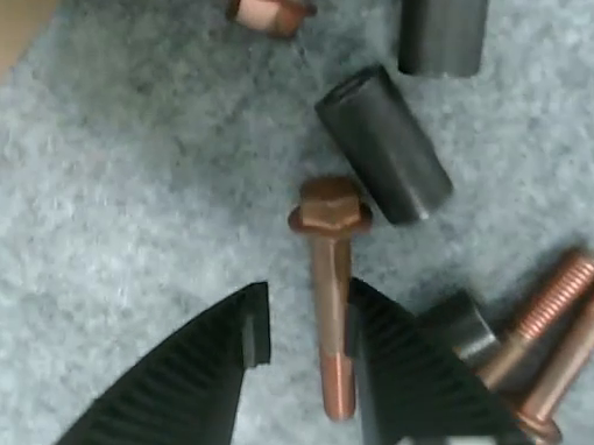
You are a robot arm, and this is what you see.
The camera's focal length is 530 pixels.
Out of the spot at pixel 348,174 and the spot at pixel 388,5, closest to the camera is the spot at pixel 388,5.
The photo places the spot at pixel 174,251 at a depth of 15 centimetres.
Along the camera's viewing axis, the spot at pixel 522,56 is 12 centimetres out.
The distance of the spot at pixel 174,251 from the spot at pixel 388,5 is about 8 centimetres.
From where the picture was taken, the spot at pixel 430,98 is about 12 centimetres away.
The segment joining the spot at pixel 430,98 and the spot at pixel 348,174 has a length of 3 centimetres.
